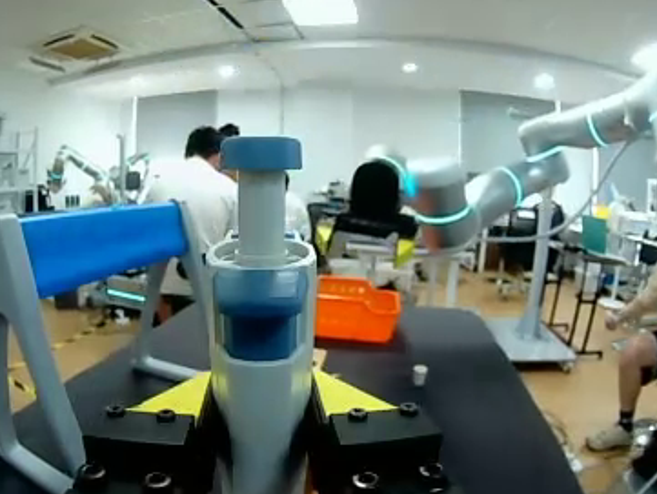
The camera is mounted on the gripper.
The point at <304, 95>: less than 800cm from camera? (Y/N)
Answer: Y
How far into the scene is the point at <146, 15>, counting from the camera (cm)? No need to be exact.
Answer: About 280cm.
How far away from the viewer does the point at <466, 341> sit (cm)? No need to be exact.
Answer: 75cm or so.
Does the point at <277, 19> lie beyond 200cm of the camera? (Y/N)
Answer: Y
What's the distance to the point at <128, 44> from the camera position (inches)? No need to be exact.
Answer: Depth: 136in.
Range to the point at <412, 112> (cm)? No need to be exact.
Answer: 535cm from the camera.
